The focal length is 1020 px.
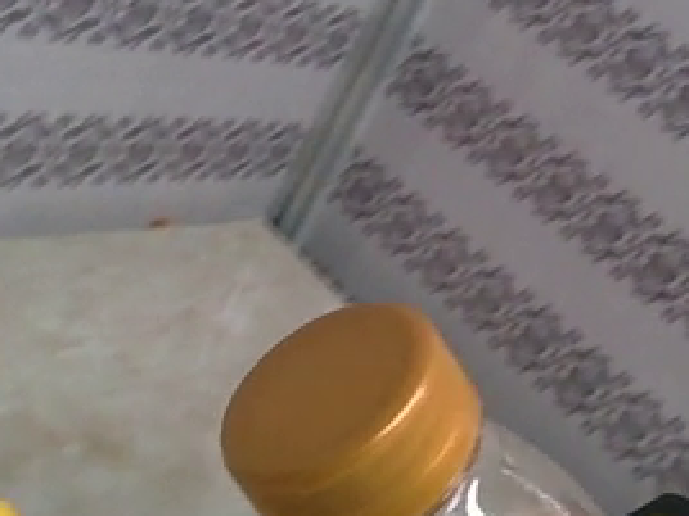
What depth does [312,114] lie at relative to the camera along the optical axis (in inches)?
40.56

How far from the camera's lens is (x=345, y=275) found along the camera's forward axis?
107.6 cm

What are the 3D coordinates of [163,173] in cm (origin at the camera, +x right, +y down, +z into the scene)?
(-16.3, -7.9, 94.0)

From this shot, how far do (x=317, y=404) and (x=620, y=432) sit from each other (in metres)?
0.786

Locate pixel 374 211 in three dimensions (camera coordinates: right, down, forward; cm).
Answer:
(3.2, -4.8, 104.3)

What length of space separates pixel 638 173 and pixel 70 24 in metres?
0.479

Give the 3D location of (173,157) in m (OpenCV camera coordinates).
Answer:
(-0.153, -0.092, 0.934)

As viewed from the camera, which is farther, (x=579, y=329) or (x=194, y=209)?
(x=194, y=209)

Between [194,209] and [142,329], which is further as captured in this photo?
[194,209]

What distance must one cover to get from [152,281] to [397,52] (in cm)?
33.1

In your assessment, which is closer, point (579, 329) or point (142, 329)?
point (142, 329)

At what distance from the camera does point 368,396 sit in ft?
0.515

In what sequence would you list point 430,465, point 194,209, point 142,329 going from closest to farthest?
1. point 430,465
2. point 142,329
3. point 194,209

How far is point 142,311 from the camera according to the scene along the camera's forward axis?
0.833 meters

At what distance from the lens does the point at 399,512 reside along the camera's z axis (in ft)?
0.516

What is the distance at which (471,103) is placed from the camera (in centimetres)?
95.7

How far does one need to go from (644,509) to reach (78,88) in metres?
0.637

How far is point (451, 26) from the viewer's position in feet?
3.156

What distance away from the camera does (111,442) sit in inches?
27.47

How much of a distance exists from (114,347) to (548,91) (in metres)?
0.436

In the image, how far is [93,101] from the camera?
82.5cm

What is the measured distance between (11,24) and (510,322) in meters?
0.508

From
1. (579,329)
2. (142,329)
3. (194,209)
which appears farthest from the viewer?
(194,209)
